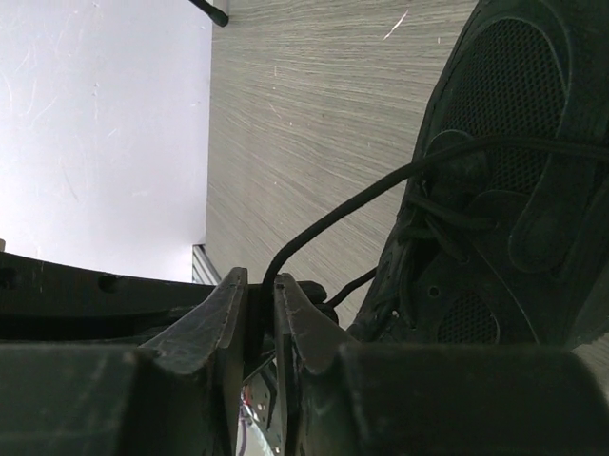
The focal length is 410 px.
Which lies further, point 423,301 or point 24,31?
point 24,31

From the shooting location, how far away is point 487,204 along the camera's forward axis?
0.144 metres

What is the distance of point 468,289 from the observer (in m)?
0.148

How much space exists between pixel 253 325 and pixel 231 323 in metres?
0.057

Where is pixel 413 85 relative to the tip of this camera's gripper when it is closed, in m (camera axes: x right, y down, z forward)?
(0.085, -0.107, 0.118)

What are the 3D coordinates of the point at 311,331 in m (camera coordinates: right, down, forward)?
(0.001, 0.022, 0.086)

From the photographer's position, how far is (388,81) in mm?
286

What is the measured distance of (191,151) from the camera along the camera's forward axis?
2.416 feet

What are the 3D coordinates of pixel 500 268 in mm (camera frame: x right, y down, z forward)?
(64, 13, 142)

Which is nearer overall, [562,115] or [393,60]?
[562,115]

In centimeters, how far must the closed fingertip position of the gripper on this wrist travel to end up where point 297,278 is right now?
28.5

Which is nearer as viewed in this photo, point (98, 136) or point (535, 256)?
point (535, 256)

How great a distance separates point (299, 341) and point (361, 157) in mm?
257

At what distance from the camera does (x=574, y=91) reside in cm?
12.9

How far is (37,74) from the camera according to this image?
0.581 m

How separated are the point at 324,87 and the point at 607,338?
10.46 inches

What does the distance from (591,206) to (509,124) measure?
3.5 centimetres

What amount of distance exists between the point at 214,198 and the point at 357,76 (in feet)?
1.339

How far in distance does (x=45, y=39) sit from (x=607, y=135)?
0.691 m

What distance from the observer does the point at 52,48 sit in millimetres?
578

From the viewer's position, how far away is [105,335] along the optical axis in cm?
13.6

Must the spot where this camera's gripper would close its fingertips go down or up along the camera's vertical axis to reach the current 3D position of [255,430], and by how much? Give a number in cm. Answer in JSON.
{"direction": "down", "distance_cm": 27.2}

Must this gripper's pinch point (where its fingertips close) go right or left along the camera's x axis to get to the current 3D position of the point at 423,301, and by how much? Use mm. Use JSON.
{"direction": "right", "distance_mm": 60}

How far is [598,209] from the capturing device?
13.5 cm

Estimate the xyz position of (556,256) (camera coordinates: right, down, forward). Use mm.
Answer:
(80, 9, 138)

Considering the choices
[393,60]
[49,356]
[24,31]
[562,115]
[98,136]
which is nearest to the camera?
[49,356]

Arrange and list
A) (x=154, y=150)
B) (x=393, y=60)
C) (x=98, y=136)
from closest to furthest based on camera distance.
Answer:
(x=393, y=60) < (x=98, y=136) < (x=154, y=150)
